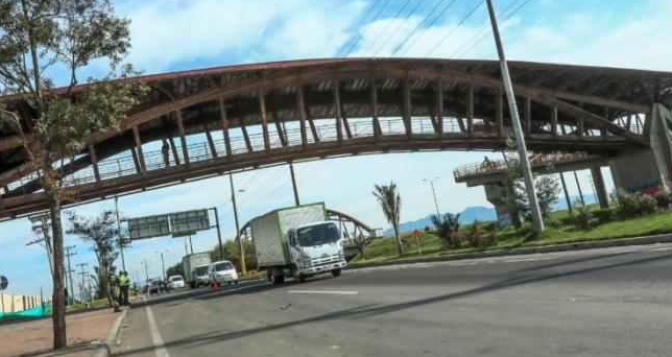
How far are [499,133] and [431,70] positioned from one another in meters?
6.88

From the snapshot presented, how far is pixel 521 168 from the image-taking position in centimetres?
2700

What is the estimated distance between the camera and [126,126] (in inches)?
1167

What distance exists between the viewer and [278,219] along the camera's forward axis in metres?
26.4

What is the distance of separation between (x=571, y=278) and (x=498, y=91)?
99.1 feet

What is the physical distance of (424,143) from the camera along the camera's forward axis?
39279 mm

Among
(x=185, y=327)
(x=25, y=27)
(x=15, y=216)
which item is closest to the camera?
(x=25, y=27)

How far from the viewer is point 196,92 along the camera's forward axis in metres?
33.2

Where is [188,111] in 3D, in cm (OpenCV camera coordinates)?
(-919, -418, 3667)

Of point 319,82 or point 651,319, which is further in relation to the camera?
point 319,82

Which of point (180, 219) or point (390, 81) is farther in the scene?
point (180, 219)

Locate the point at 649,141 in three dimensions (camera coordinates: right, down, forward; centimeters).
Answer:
(2233, -272, 4614)

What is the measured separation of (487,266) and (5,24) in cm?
1341

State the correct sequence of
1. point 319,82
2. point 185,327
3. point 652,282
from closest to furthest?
point 652,282 < point 185,327 < point 319,82

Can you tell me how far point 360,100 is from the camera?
41776 millimetres

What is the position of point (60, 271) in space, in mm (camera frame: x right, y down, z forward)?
(-5998, 2035, 12640)

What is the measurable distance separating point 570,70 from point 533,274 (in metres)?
30.5

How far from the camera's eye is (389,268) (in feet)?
86.1

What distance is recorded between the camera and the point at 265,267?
30127 millimetres

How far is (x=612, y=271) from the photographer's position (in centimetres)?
1125

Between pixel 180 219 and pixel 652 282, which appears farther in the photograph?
pixel 180 219

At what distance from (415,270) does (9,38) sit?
14.4 metres

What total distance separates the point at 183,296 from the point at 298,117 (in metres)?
13.1
